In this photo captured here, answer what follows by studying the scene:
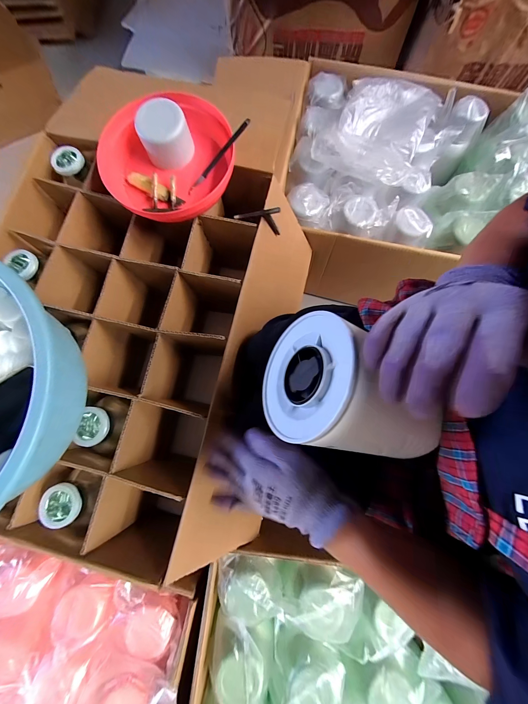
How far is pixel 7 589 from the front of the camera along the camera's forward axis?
0.442 meters

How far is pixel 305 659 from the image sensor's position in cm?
44.0

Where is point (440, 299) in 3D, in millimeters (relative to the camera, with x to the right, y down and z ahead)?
(125, -37, 181)

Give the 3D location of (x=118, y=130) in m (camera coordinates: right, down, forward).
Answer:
(-0.260, -0.395, 0.455)

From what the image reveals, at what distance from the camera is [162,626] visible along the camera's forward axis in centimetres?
44.5

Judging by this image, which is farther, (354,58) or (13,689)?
(354,58)

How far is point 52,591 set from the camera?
0.544 metres

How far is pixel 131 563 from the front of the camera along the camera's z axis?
14.31 inches

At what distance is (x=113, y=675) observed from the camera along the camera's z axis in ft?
1.403

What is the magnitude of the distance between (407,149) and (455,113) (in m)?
0.342

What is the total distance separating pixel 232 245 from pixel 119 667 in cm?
78.9

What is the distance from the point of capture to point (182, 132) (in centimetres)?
45.2

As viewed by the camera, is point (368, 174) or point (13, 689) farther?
point (368, 174)

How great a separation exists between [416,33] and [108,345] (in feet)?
5.101

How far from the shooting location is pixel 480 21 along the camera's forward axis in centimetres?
86.0

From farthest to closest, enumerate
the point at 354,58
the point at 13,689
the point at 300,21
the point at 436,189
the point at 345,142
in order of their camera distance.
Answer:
the point at 354,58
the point at 300,21
the point at 436,189
the point at 345,142
the point at 13,689

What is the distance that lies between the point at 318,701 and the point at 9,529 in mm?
556

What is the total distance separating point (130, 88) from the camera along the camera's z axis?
63.7 centimetres

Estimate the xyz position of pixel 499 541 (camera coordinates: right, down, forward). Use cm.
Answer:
(17.5, 14.1, 19.0)

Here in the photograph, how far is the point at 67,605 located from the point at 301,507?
1.712 ft

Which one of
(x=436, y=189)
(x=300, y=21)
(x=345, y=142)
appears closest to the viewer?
(x=345, y=142)

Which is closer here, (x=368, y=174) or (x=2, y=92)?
(x=368, y=174)

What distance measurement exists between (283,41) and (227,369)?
1.394 m
